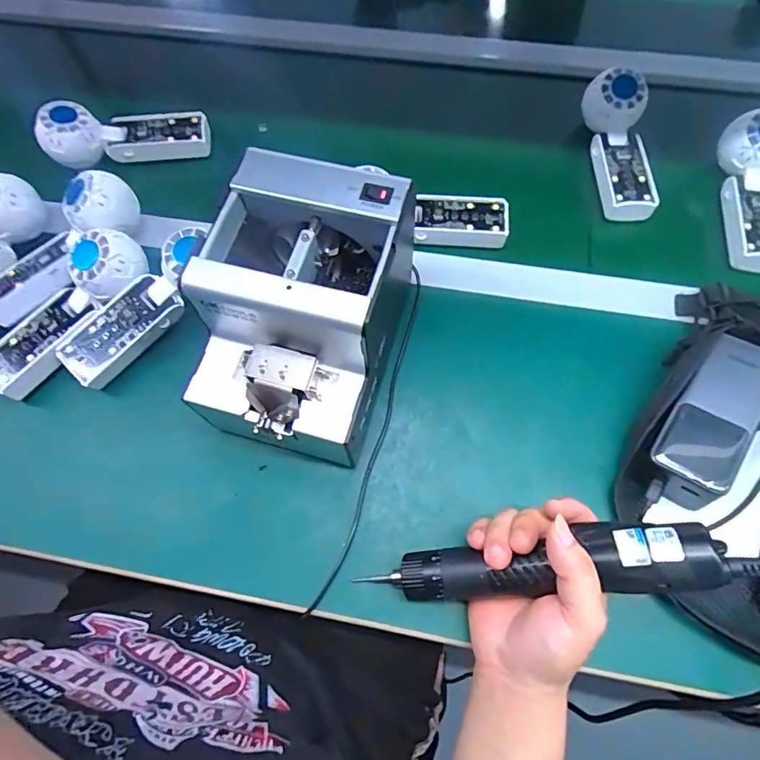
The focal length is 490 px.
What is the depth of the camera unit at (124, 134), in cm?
54.6
